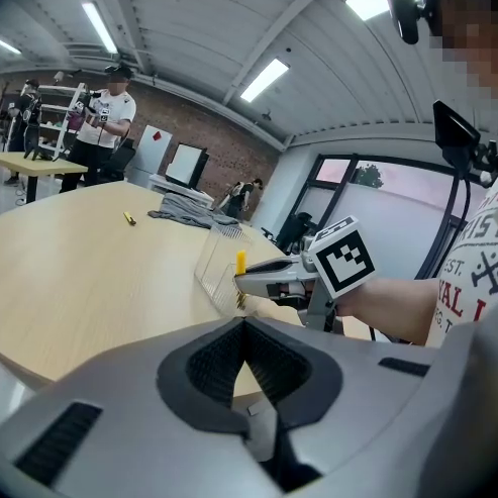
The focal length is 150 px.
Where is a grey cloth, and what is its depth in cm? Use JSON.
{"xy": [196, 212], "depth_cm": 74.2}
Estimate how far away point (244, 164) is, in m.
3.757
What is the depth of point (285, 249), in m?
2.439
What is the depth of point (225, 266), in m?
0.254
